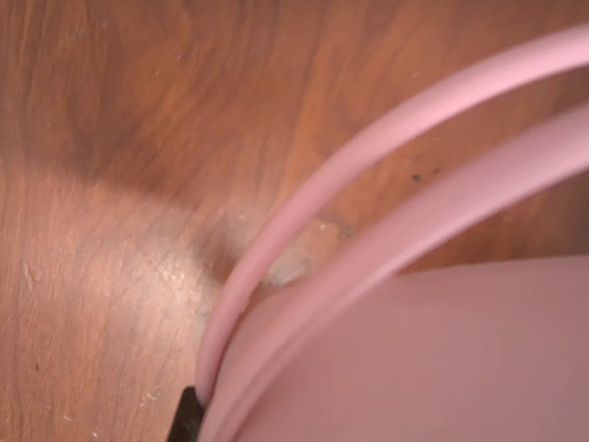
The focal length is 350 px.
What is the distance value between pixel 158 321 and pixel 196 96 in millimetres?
94

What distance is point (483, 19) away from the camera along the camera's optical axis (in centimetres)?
14.6

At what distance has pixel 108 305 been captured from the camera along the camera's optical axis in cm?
14.1

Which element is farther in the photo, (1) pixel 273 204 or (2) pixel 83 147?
(1) pixel 273 204

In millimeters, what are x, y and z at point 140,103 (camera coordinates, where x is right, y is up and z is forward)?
(-56, 40, 117)

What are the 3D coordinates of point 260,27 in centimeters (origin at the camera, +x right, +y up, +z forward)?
(-1.2, 6.4, 12.1)

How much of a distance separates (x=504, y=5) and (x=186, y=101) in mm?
122

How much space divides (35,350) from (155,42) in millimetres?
135

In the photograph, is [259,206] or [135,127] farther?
[259,206]

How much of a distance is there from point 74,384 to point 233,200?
11.3 cm

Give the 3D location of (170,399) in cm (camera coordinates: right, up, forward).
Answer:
(-6.2, -8.3, 16.8)

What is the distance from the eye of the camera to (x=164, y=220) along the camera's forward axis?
0.135 metres

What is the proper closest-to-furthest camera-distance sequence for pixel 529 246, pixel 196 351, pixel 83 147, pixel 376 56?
pixel 83 147, pixel 376 56, pixel 196 351, pixel 529 246

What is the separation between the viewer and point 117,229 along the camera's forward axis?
5.12 inches

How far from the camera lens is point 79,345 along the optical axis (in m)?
0.143

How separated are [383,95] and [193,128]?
0.075 meters

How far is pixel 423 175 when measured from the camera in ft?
0.536

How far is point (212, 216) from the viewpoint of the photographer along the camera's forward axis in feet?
0.462

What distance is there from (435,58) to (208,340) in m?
0.129

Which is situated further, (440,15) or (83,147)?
(440,15)

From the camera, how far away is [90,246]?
0.129 metres

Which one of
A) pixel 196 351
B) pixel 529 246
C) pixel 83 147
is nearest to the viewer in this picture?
pixel 83 147

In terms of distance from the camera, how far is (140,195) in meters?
0.128
